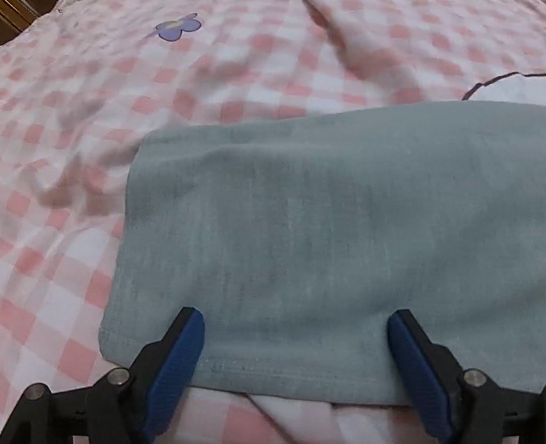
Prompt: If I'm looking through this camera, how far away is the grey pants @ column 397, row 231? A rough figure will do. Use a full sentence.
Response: The depth of the grey pants @ column 397, row 231 is 11 cm.

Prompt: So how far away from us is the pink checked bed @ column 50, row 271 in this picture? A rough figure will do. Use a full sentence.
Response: Measured from the camera, the pink checked bed @ column 50, row 271 is 13 cm away.

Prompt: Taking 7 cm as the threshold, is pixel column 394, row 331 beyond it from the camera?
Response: Yes

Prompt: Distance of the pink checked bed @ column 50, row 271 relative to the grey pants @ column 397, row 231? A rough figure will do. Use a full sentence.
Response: Going straight from the grey pants @ column 397, row 231 to the pink checked bed @ column 50, row 271 covers 16 cm.

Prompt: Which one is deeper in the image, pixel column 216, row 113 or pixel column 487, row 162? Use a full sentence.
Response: Depth comparison of pixel column 487, row 162 and pixel column 216, row 113: the farther is pixel column 216, row 113.

